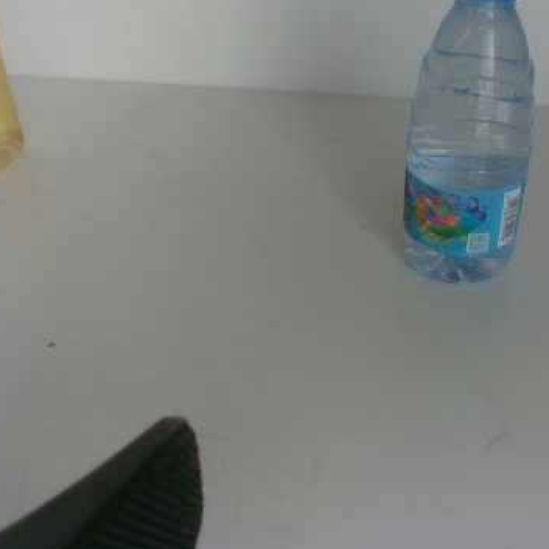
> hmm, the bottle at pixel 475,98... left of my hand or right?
right
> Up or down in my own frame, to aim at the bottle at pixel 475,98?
up
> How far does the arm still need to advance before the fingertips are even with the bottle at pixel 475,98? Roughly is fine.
24 cm
